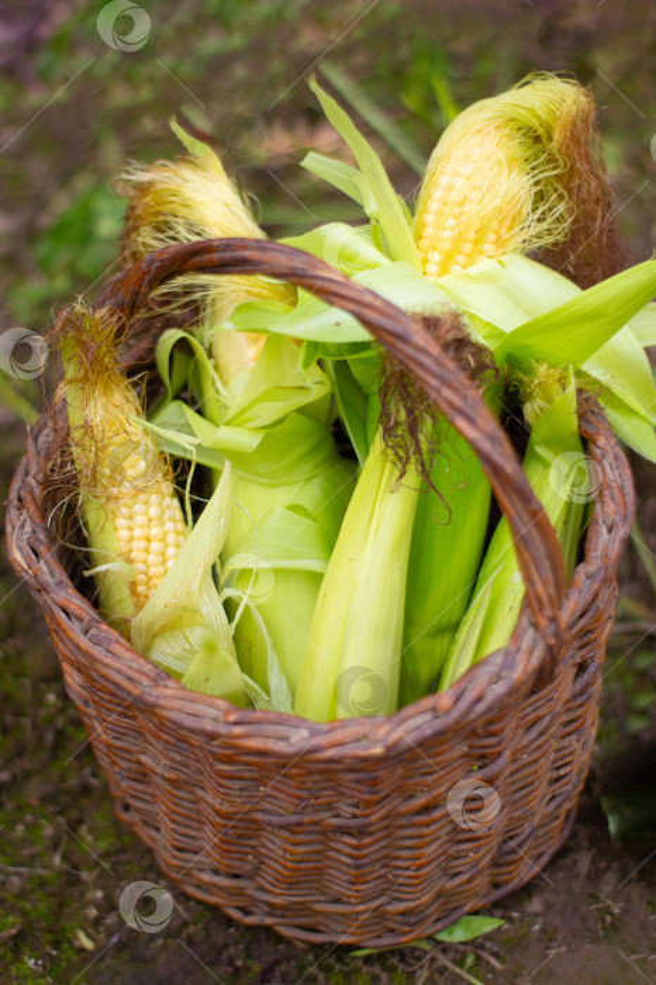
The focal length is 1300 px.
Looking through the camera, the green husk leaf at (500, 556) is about 60 cm away.
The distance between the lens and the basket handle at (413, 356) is 48 cm.
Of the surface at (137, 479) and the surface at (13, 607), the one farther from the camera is the surface at (13, 607).
